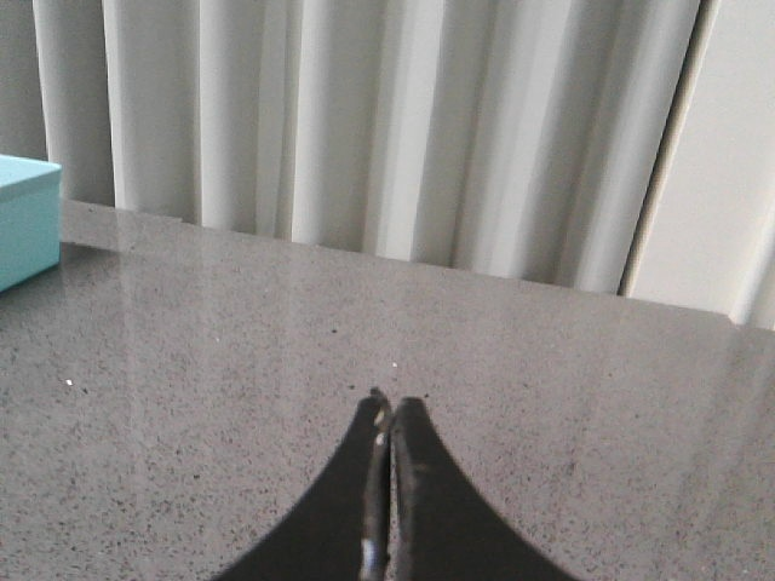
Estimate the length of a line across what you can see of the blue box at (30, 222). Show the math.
True span ≈ 11.5 cm
Opposite edges: (30, 160), (30, 275)
Apparent span = 275 - 160 = 115 px
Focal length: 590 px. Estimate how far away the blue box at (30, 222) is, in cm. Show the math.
Depth = focal length * true span / apparent span = 590 * 11.5 / 115 = 59.0 cm
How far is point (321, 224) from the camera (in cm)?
74.5
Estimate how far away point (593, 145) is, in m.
0.679
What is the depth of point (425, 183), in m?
0.699
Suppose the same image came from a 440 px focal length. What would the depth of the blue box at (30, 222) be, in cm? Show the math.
Depth = focal length * true span / apparent span = 440 * 11.5 / 115 = 44.0 cm
